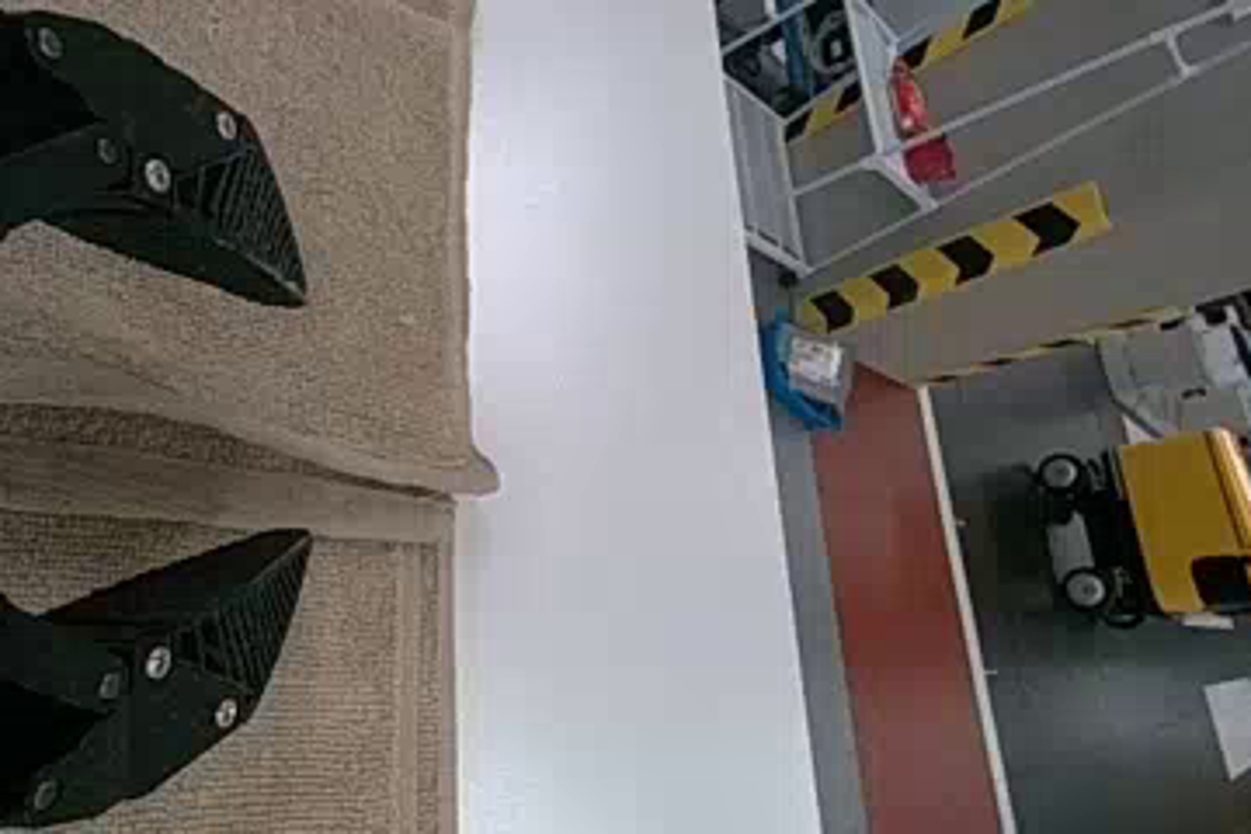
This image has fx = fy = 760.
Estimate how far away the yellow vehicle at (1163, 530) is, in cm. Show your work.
Actual size ≈ 70.4 cm
Edges: (1150, 444), (1177, 612)
Size in pixels = √((1177 - 1150)² + (612 - 444)²) = 170 px
Depth = focal length × actual size / size in pixels = 760 × 70.4 / 170 = 314.7 cm
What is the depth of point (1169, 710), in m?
4.149
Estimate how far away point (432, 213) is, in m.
0.277
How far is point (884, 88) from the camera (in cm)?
185.1
